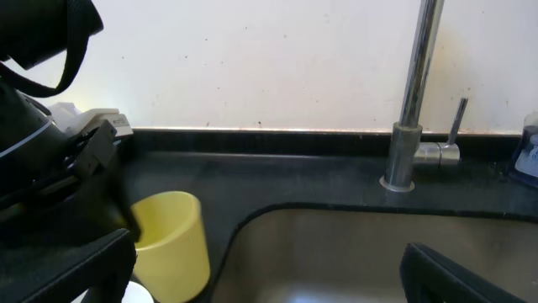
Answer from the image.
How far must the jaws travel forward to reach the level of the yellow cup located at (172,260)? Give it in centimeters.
7.9
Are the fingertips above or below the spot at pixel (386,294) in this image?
above
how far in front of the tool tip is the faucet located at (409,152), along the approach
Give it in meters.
0.268
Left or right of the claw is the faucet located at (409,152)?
right
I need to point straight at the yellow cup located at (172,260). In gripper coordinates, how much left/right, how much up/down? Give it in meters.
left: 0.076, down: 0.099
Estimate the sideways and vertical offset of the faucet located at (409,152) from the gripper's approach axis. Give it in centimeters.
right: 19.1, down: 10.1
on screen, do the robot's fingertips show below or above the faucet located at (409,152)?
below
